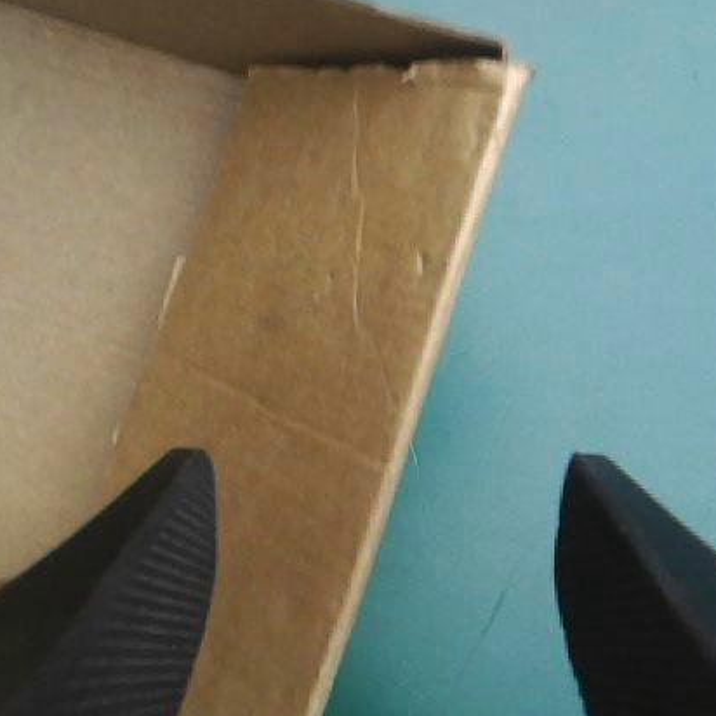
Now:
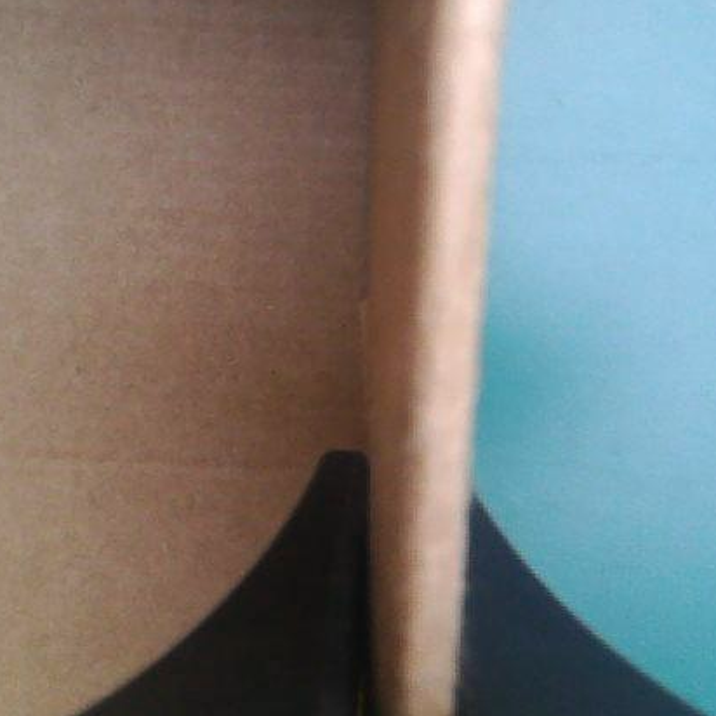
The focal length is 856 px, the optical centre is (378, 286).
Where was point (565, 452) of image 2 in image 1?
[492, 405]
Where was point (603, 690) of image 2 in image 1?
on the gripper
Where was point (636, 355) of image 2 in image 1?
[537, 347]
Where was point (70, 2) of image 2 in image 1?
[233, 121]
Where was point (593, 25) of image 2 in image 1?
[517, 155]
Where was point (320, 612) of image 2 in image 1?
on the gripper
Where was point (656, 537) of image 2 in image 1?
[545, 464]
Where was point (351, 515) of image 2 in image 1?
on the gripper
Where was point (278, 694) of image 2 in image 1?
on the gripper
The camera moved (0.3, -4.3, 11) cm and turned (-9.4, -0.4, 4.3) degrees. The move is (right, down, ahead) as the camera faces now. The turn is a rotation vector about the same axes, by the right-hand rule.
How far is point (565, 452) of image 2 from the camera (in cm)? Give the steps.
Match in image 1: (492, 405)
Lens distortion: small
Corrected for the turn = (492, 405) rotated by (9.4, 0.4, -4.3) degrees = (500, 255)
Parallax in y = 255 − 452 = -197 px
Pixels from centre = 255 − 286 = -31 px
Depth = (focal length × move down − pixels from centre × move ahead) ÷ parallax = (856 × (-4.3) − (-31) × 11) ÷ (-197) = (-3680.8 − (-341)) ÷ (-197) = -3339.8 ÷ (-197) = 17.0 cm
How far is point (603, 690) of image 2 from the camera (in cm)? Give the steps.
Match in image 1: it moves with the camera, so can't triangulate
Depth ≈ 6.7 cm
